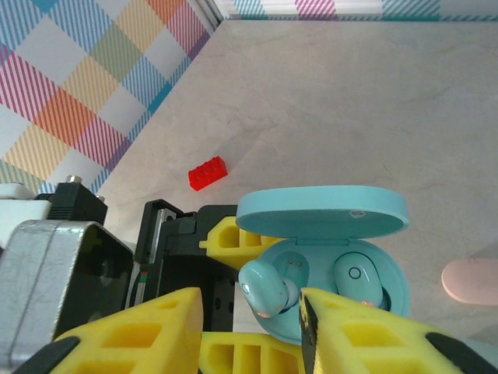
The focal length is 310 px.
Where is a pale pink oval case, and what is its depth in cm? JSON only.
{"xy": [471, 280], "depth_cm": 28.2}
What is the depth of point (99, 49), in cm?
62.5
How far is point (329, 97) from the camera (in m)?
0.488
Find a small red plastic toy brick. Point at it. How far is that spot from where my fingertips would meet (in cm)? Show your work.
Where the fingertips would meet: at (250, 303), depth: about 9.3 cm
Small red plastic toy brick: at (207, 173), depth: about 50.5 cm
Forward = object depth - fingertip depth = 50.5 - 9.3 = 41.2 cm
Right of the fingertips: about -6.4 cm
Down from the fingertips: about -5.9 cm
Total distance = sqrt(forward^2 + right^2 + down^2) = sqrt(41.2^2 + (-6.4)^2 + (-5.9)^2) = 42.1 cm
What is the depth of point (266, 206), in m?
0.096
